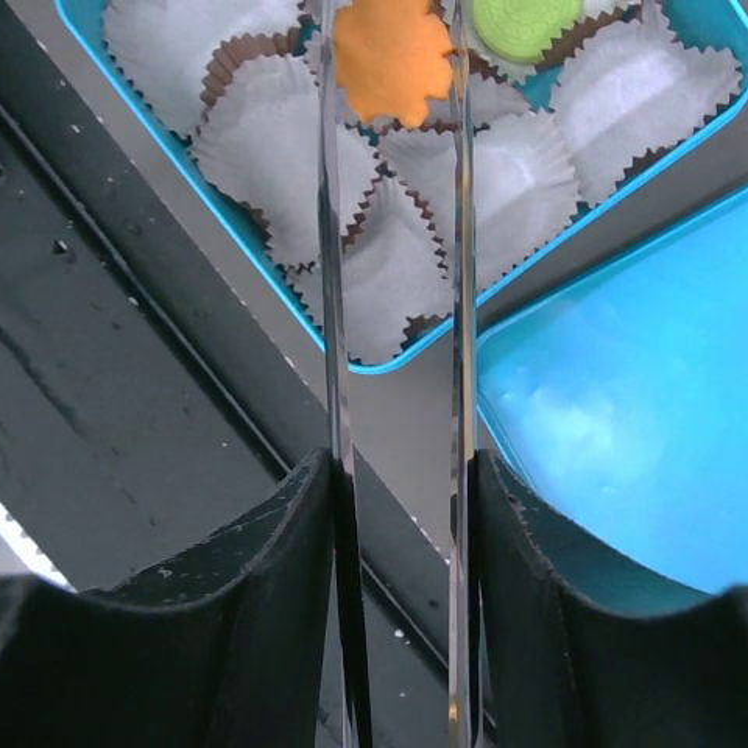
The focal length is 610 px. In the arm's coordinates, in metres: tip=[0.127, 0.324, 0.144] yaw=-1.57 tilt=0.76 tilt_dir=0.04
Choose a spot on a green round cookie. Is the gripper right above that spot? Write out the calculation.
Green round cookie: at (519, 30)
Spot straight below the gripper: (420, 390)
Error right in the image ≈ 0.037 m
Error up in the image ≈ 0.145 m
Image right, in the arm's axes = (cos(yaw), sin(yaw)) = (cos(-1.57), sin(-1.57)) = (0.001, -1.000)
Image up, in the arm's axes = (-sin(yaw), cos(yaw)) = (1.000, 0.001)
Move = error right × image right + error up × image up = 0.037 × (0.001, -1.000) + 0.145 × (1.000, 0.001) = (0.145, -0.037) m
New position = tip + move = (0.127, 0.324) + (0.145, -0.037) = (0.272, 0.287) m
Length of the move = √(0.145² + (-0.037)²) = 0.150 m
Lined up (within 0.02 m)? 0.150 ≥ 0.02, so no
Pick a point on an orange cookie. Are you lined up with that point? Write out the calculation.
Orange cookie: at (395, 47)
Spot straight below the gripper: (420, 390)
Error right in the image ≈ -0.008 m
Error up in the image ≈ 0.120 m
Image right, in the arm's axes = (cos(yaw), sin(yaw)) = (cos(-1.57), sin(-1.57)) = (0.001, -1.000)
Image up, in the arm's axes = (-sin(yaw), cos(yaw)) = (1.000, 0.001)
Move = error right × image right + error up × image up = -0.008 × (0.001, -1.000) + 0.120 × (1.000, 0.001) = (0.120, 0.008) m
New position = tip + move = (0.127, 0.324) + (0.120, 0.008) = (0.247, 0.332) m
Length of the move = √(0.120² + 0.008²) = 0.120 m
Lined up (within 0.02 m)? 0.120 ≥ 0.02, so no
